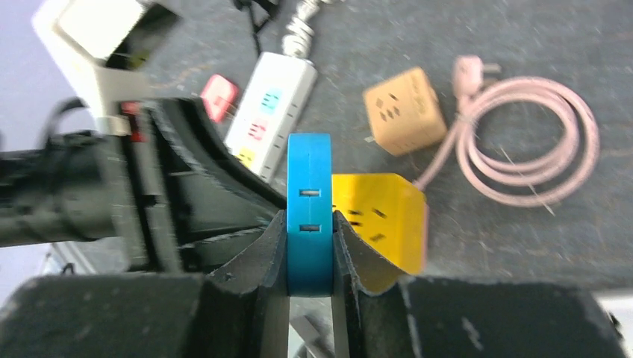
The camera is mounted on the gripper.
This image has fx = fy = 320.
### By the rule that equal-sized things look smaller with distance, which of two equal-sized objects at these positions would seem largest, the white adapter located at x=278, y=91 or the beige cube adapter located at x=407, y=123?
The beige cube adapter.

### Suppose the camera faces due south. Is the white adapter located at x=278, y=91 on the west or east side of the beige cube adapter located at x=407, y=123?
East.

